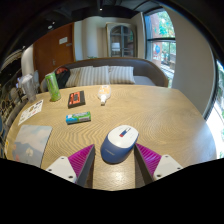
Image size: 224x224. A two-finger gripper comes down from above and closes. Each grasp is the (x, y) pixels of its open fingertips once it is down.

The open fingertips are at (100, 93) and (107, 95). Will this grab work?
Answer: No

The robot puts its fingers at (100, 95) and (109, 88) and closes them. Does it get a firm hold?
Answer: No

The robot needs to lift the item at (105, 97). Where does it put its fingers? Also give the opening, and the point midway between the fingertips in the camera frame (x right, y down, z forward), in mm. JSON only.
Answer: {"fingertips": [[95, 95], [112, 95]], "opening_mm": 79, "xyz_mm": [-36, -76, 396]}

